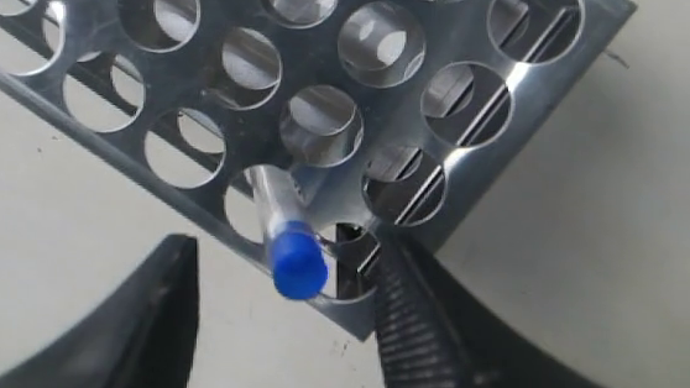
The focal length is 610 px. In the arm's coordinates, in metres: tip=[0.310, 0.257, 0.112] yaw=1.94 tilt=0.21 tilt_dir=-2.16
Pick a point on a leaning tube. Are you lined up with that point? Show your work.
Leaning tube: at (285, 216)
Going straight down, the gripper lands at: (291, 268)
Offset right in the image ~ -0.003 m
Offset up in the image ~ 0.006 m
Image right, in the arm's axes = (cos(yaw), sin(yaw)) = (cos(1.94), sin(1.94)) = (-0.361, 0.933)
Image up, in the arm's axes = (-sin(yaw), cos(yaw)) = (-0.933, -0.361)
Move = offset right * image right + offset up * image up = -0.003 * (-0.361, 0.933) + 0.006 * (-0.933, -0.361) = (-0.005, -0.005) m
Goal = tip + move = (0.310, 0.257) + (-0.005, -0.005) = (0.305, 0.252) m
Distance to move = sqrt((-0.005)**2 + (-0.005)**2) = 0.007 m
Lined up (within 0.02 m)? 0.007 < 0.02, so yes
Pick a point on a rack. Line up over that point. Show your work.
Rack: at (48, 80)
Going straight down, the gripper lands at: (291, 268)
Offset right in the image ~ -0.069 m
Offset up in the image ~ 0.031 m
Image right, in the arm's axes = (cos(yaw), sin(yaw)) = (cos(1.94), sin(1.94)) = (-0.361, 0.933)
Image up, in the arm's axes = (-sin(yaw), cos(yaw)) = (-0.933, -0.361)
Move = offset right * image right + offset up * image up = -0.069 * (-0.361, 0.933) + 0.031 * (-0.933, -0.361) = (-0.004, -0.076) m
Goal = tip + move = (0.310, 0.257) + (-0.004, -0.076) = (0.306, 0.181) m
Distance to move = sqrt((-0.004)**2 + (-0.076)**2) = 0.076 m
Lined up to begin with (within 0.02 m)? 0.076 >= 0.02, so no
